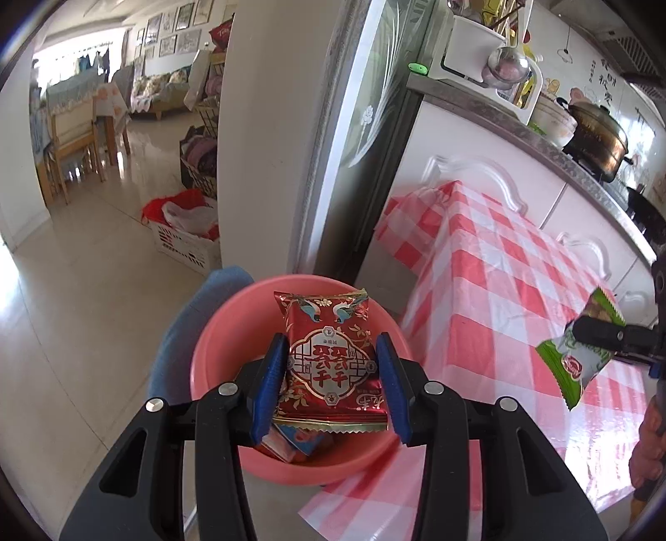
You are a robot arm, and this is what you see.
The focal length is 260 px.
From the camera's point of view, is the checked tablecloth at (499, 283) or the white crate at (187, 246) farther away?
white crate
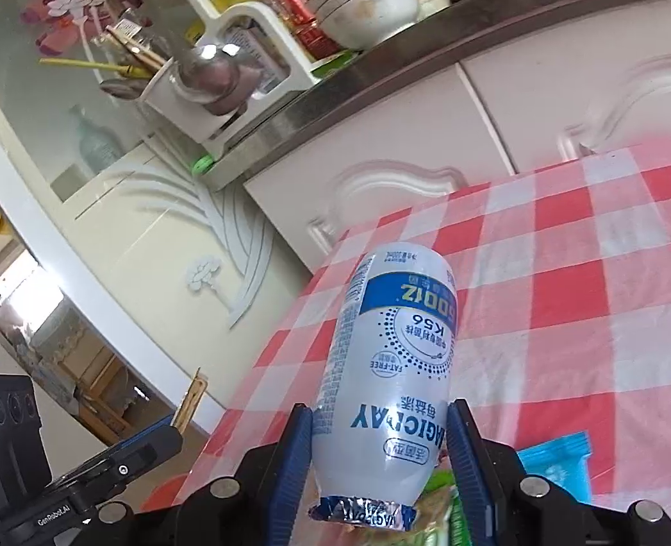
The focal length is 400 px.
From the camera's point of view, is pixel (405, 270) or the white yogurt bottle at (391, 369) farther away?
pixel (405, 270)
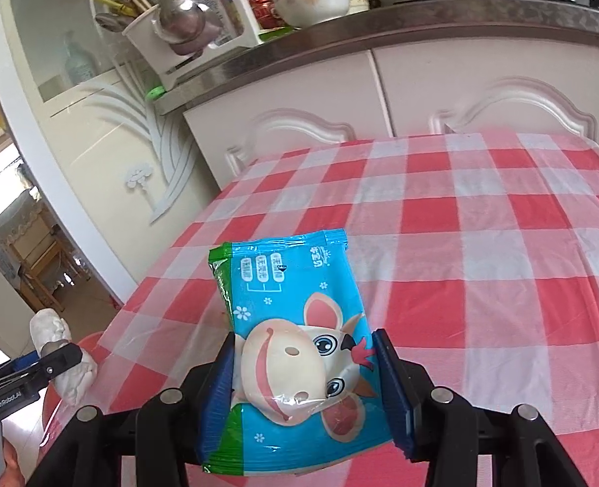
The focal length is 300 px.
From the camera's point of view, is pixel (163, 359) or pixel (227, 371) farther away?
pixel (163, 359)
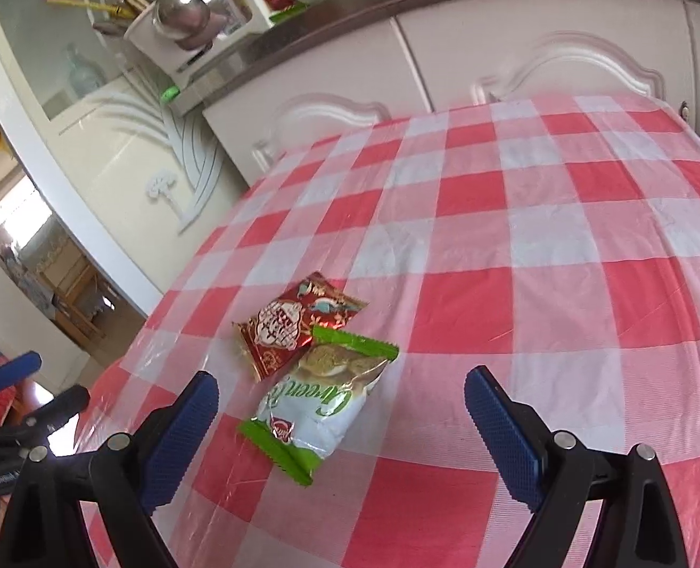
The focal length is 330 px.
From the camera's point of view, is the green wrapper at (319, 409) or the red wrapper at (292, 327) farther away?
red wrapper
